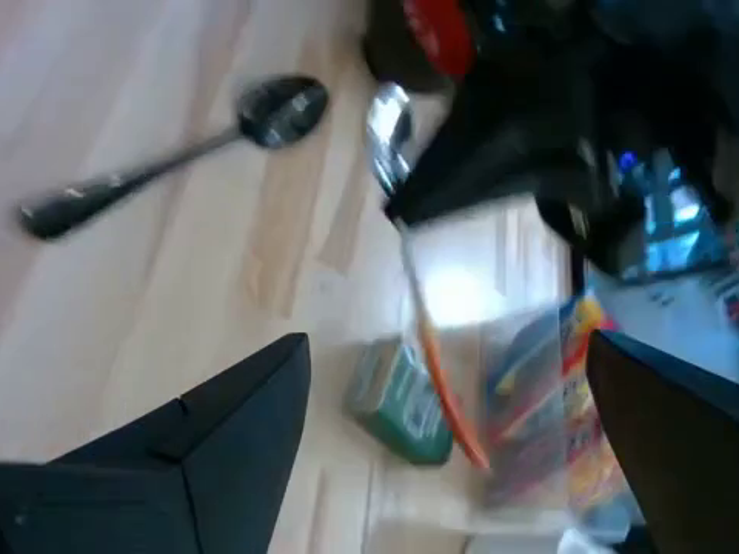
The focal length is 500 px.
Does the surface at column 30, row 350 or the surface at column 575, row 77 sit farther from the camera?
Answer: The surface at column 30, row 350 is further.
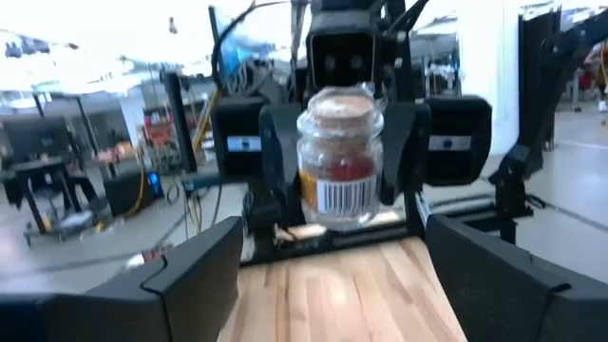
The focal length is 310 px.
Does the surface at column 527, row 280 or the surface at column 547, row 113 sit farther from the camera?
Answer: The surface at column 547, row 113 is further.
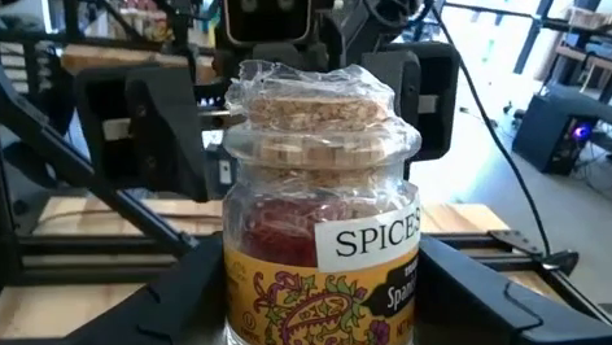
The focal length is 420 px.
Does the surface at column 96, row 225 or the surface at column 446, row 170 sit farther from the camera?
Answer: The surface at column 446, row 170 is further.
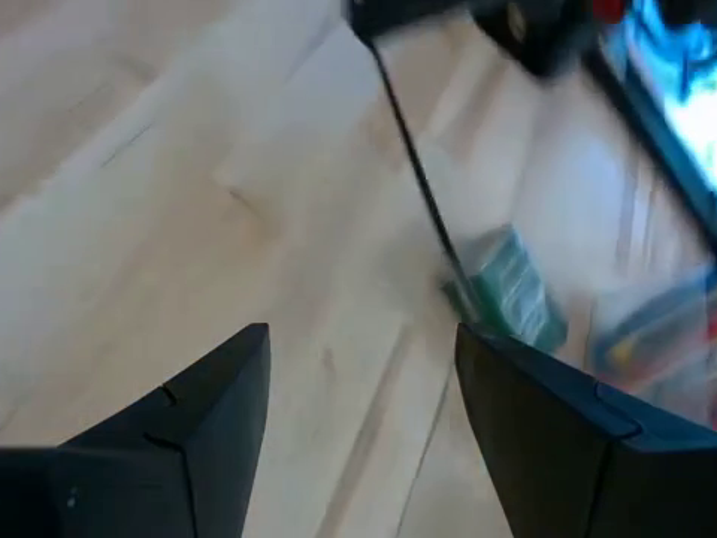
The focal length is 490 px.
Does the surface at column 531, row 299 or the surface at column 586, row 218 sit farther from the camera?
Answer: The surface at column 586, row 218 is further.
